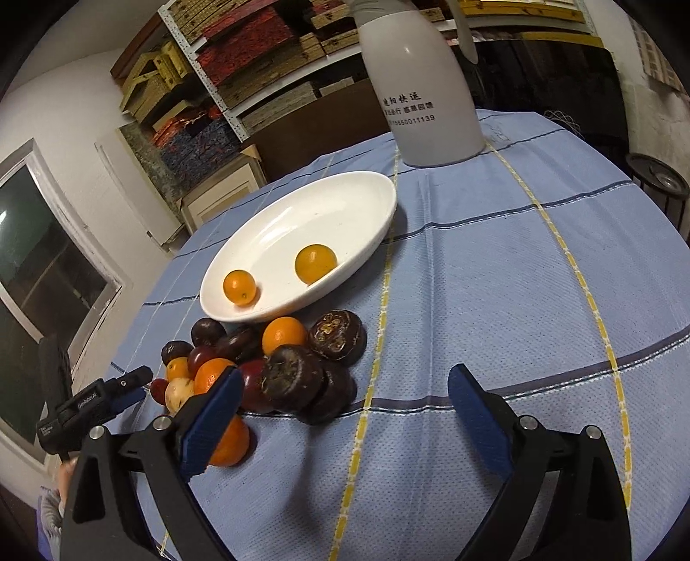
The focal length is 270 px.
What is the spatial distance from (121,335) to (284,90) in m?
1.47

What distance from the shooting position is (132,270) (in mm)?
1099

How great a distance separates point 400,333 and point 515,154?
30.1cm

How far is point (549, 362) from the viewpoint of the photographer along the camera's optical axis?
0.380 feet

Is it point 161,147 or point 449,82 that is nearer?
point 449,82

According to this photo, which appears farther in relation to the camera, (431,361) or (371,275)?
(371,275)

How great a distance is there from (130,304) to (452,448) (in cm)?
154.7

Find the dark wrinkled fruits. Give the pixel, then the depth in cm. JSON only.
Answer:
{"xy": [301, 384], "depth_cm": 13.6}

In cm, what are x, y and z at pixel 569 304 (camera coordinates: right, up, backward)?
(14.5, -0.7, -12.9)

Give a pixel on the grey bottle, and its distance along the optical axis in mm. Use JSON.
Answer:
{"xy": [423, 86], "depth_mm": 250}

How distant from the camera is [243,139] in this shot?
1098 mm

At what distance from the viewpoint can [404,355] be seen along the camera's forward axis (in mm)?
166

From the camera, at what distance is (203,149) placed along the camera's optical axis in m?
1.20

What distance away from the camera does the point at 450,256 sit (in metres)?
0.21

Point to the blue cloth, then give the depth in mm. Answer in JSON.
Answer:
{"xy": [496, 302], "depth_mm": 160}

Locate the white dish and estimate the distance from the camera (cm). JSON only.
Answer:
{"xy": [345, 190], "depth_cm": 34.5}

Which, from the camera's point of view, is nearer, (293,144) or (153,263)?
(293,144)

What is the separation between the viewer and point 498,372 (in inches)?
5.11

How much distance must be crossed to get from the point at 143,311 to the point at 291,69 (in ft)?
3.57

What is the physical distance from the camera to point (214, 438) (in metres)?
0.07

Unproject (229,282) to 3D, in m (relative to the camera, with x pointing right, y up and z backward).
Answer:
(-0.121, 0.012, -0.255)
